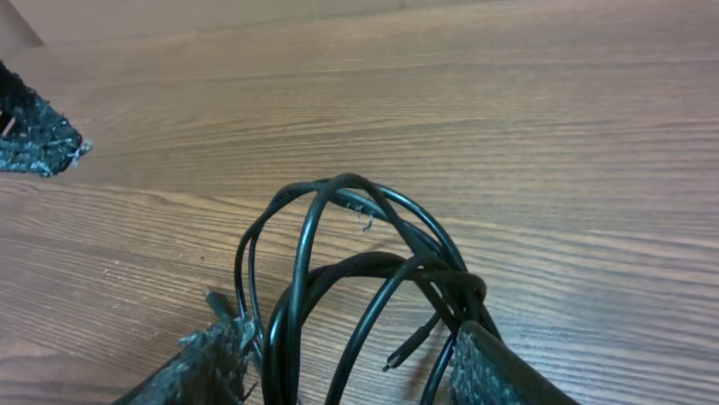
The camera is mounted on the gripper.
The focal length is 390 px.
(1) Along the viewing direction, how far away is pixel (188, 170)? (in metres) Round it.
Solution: 0.41 metres or so.
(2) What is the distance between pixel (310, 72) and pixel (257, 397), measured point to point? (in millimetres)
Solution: roughly 381 millimetres
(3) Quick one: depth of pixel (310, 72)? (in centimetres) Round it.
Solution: I'd say 49 centimetres.
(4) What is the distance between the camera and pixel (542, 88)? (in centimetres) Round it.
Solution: It's 37 centimetres away.
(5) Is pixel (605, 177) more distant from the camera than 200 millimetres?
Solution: yes
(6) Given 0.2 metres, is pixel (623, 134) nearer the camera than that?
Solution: no
